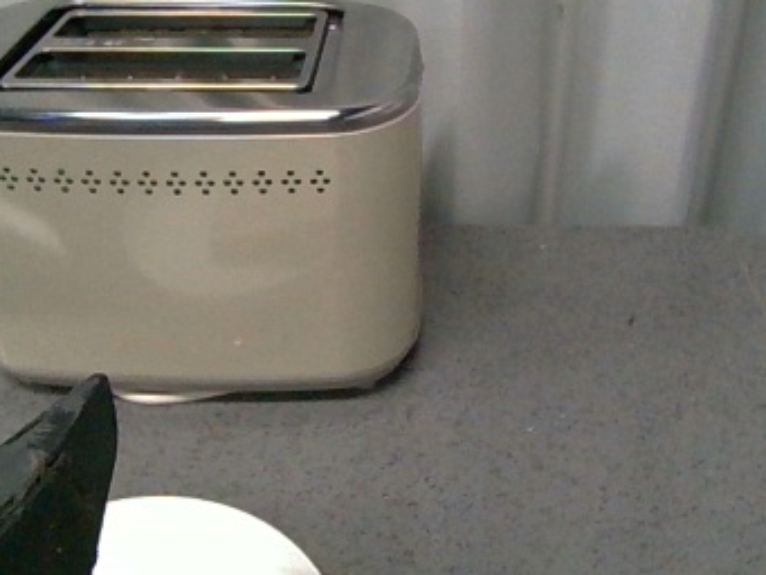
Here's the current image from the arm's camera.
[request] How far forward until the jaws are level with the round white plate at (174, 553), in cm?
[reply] Approx. 19.5 cm.
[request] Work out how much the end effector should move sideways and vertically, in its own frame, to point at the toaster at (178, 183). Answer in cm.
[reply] In the gripper frame, pointing the fingers straight at the toaster at (178, 183) calls for a shift of 10.8 cm to the left and 13.1 cm down.
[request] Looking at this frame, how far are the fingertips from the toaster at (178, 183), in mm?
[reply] 332 mm in a straight line.
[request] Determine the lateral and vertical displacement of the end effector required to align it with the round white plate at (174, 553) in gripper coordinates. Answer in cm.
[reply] It's 10.8 cm to the left and 27.5 cm down.
